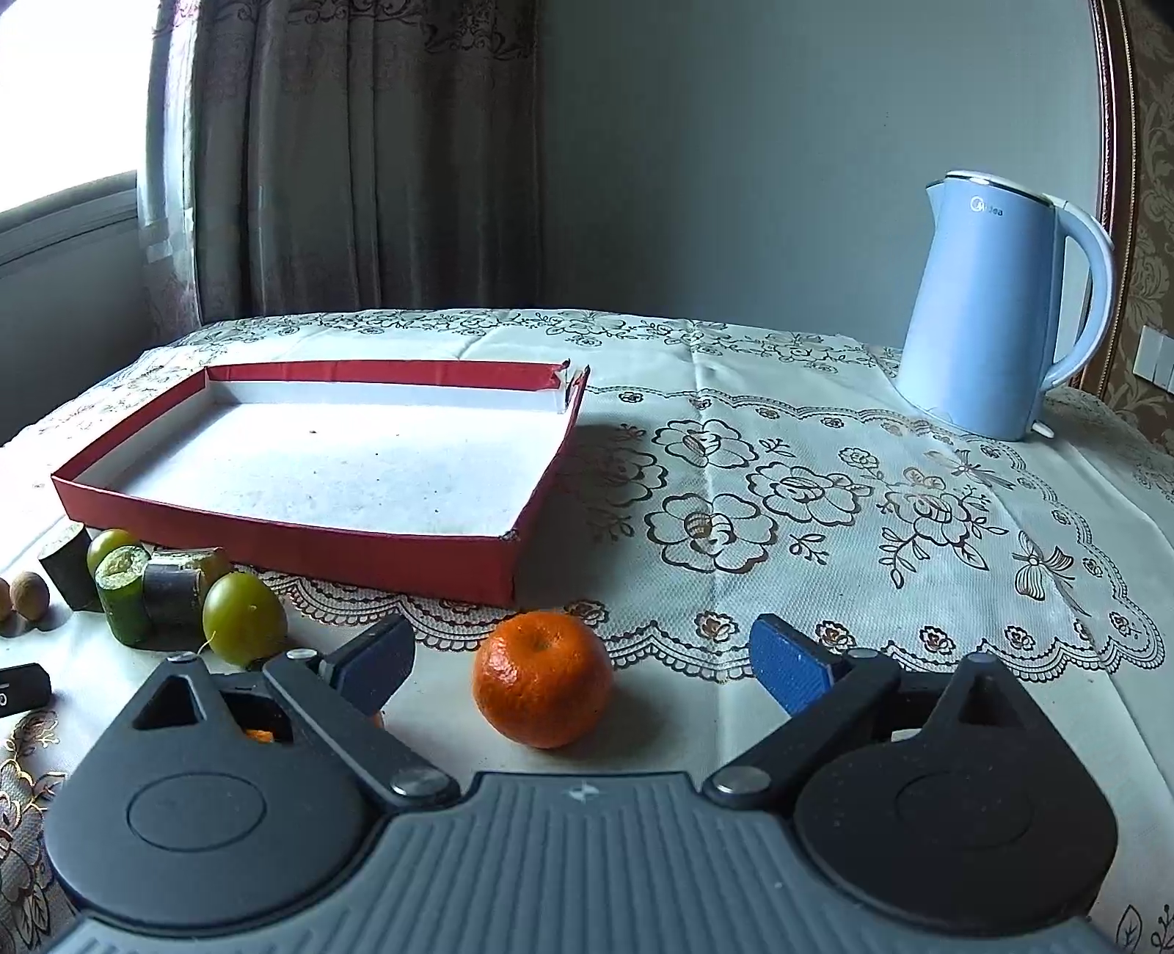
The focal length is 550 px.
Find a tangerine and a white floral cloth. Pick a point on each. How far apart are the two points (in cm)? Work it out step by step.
Tangerine: pixel (544, 679), depth ≈ 15.1 cm
White floral cloth: pixel (808, 500), depth ≈ 28.8 cm
Difference across the image ≈ 14.5 cm
Depth difference = 28.8 − 15.1 = 13.7 cm
Distance = √(difference across the image² + depth difference²) = √(14.5² + 13.7²) = 19.9 cm
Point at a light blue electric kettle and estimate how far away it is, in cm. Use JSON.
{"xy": [987, 309], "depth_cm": 35.3}
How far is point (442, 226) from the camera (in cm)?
105.9
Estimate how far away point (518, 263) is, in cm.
127.8
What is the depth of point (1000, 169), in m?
0.650
